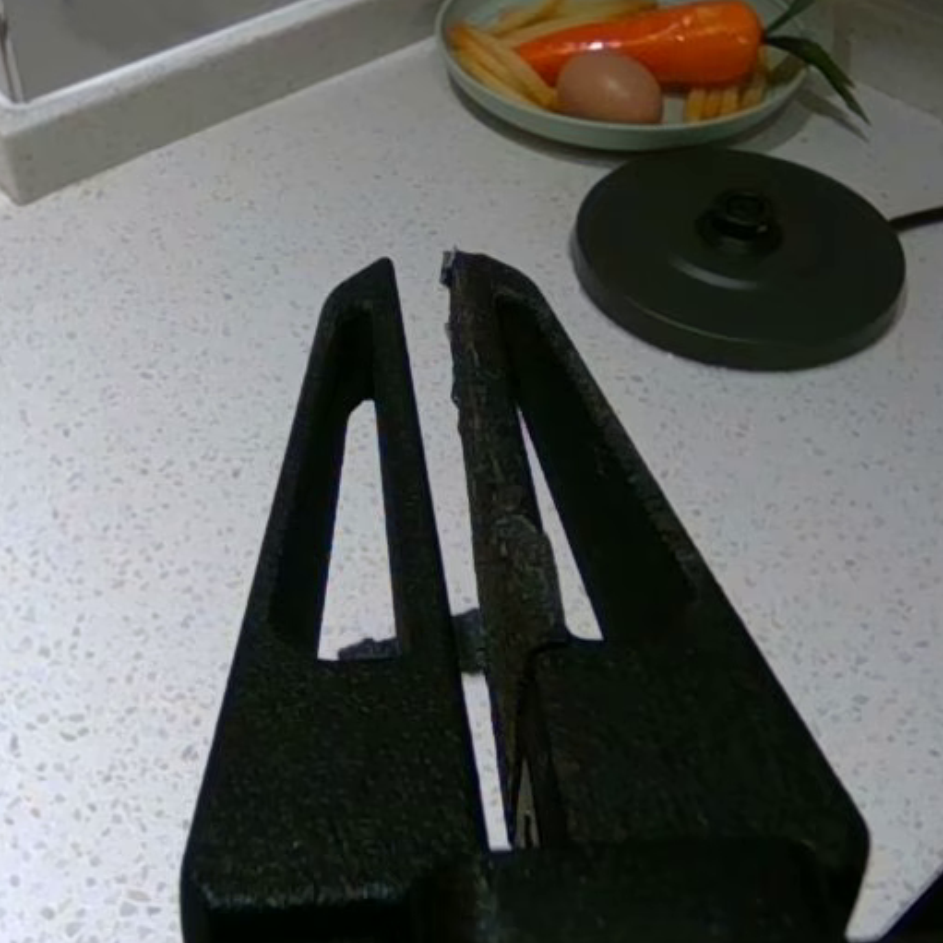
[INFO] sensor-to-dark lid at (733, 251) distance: 0.504 m.
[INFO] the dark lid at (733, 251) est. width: 0.137 m.
